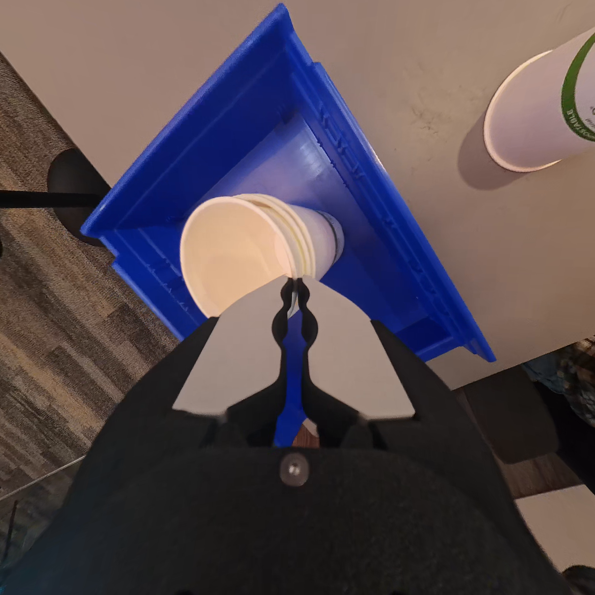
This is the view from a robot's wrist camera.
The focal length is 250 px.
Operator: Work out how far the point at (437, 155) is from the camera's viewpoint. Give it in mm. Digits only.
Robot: 241
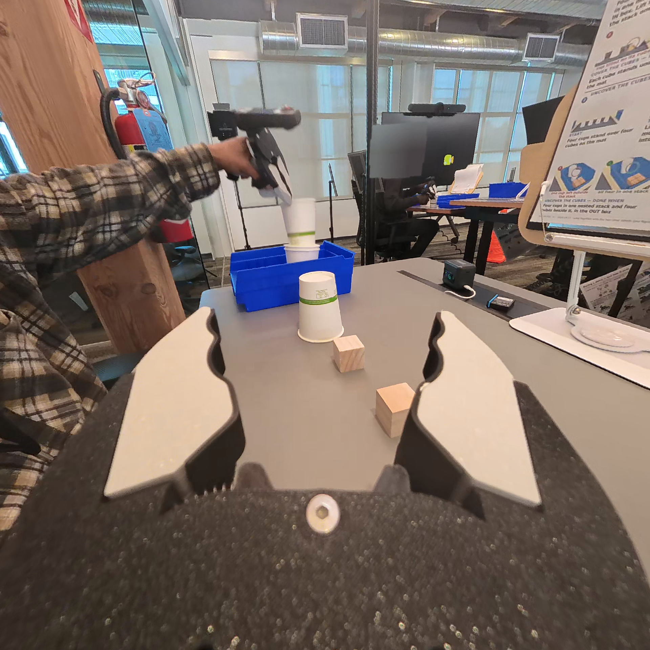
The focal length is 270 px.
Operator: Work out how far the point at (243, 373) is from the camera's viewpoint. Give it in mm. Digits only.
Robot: 424
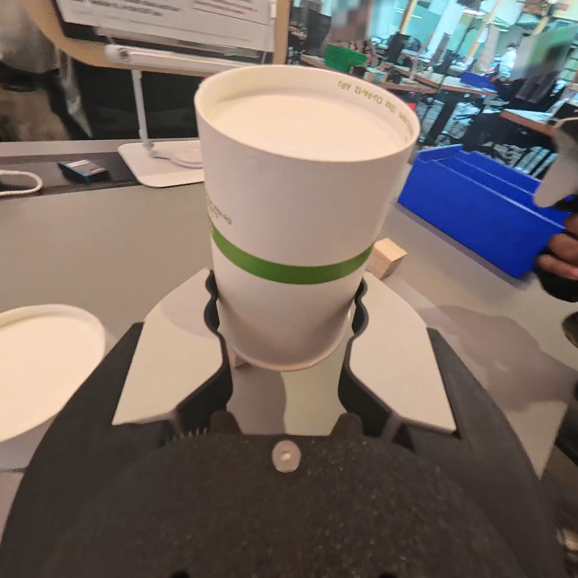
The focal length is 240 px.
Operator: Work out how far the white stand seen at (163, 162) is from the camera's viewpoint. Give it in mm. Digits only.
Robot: 446
